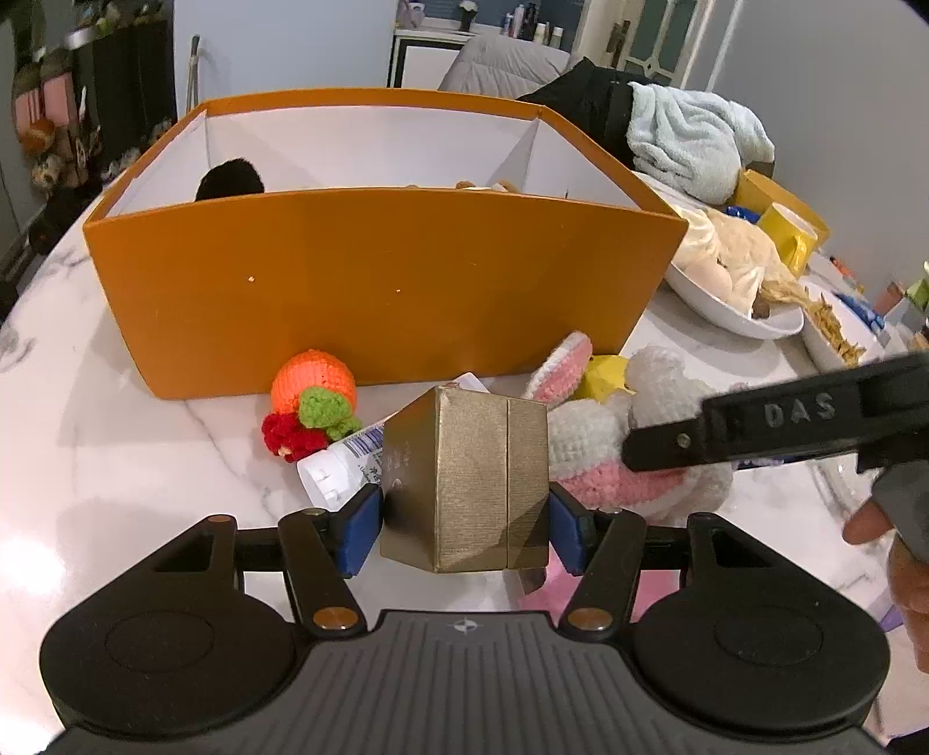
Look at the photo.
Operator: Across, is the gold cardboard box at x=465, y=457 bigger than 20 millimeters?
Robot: yes
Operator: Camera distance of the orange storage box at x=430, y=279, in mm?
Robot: I'd say 189 millimeters.
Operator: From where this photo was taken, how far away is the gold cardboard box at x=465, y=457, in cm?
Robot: Roughly 12.3 centimeters from the viewpoint.
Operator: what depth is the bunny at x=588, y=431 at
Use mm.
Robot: The bunny at x=588, y=431 sits about 176 millimeters away.
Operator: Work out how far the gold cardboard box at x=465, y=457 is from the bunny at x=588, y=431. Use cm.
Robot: Just about 7.4 centimeters.
